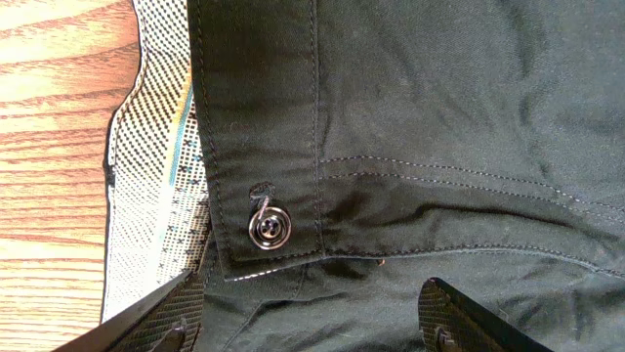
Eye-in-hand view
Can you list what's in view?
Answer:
I can see a dark garment with a button, a woven cloth, a wood-grain surface and two black gripper fingers.
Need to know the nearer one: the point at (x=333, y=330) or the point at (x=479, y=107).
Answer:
The point at (x=479, y=107) is nearer.
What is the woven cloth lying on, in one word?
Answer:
Wood
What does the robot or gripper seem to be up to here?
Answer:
It seems to be handling or getting ready to handle a dark buttoned garment.
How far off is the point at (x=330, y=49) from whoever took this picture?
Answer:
It's roughly 11.5 centimeters from the lens.
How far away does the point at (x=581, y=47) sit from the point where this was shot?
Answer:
The point at (x=581, y=47) sits about 12.0 centimeters away.
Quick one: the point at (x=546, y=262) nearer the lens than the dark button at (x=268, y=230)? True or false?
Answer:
false
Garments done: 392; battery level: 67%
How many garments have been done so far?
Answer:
So far, 392 garments have been done.
